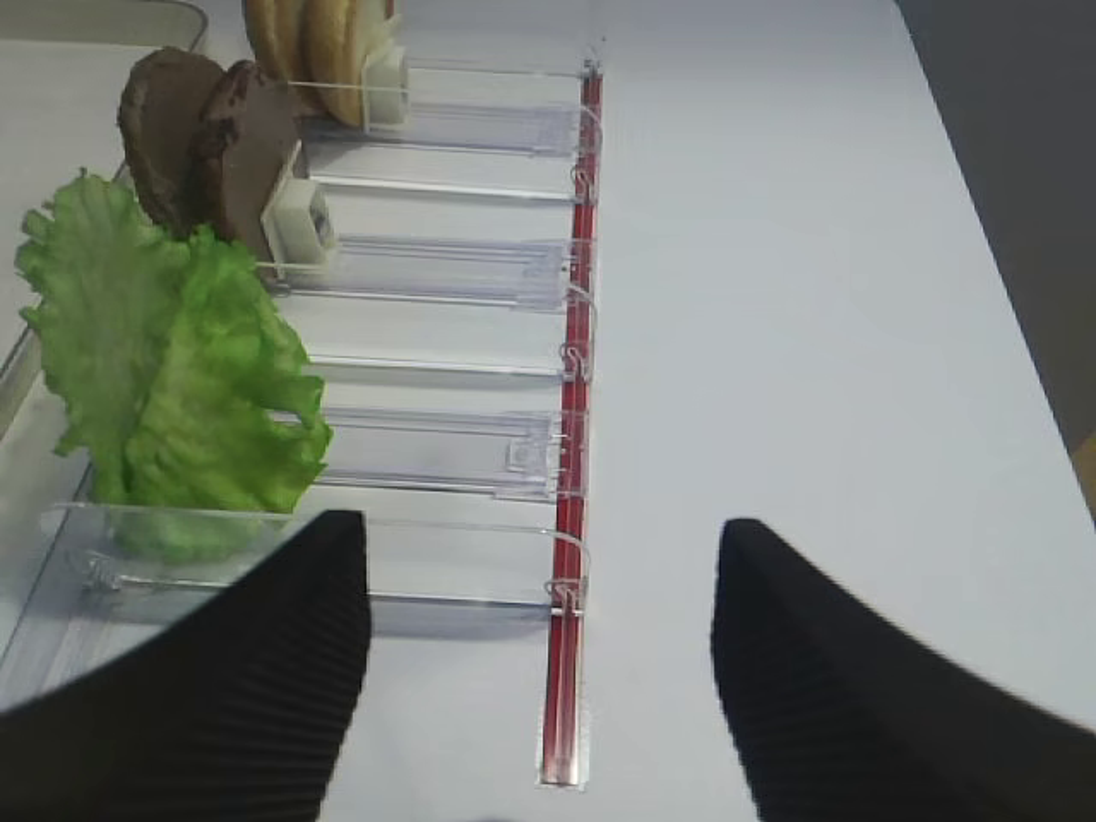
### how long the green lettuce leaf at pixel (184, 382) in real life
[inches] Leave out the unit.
5

